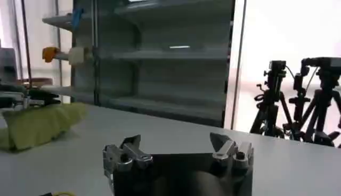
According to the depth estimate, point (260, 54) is 1332 millimetres from the camera.
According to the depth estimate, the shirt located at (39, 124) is 429 millimetres from the camera.
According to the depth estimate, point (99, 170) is 349 millimetres from the camera.
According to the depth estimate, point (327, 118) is 1179 millimetres from the camera.
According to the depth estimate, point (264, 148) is 477 millimetres from the camera.
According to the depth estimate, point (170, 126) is 628 millimetres from the camera.
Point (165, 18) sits 1422 millimetres from the camera.
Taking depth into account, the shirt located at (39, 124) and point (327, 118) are 1563 millimetres apart.
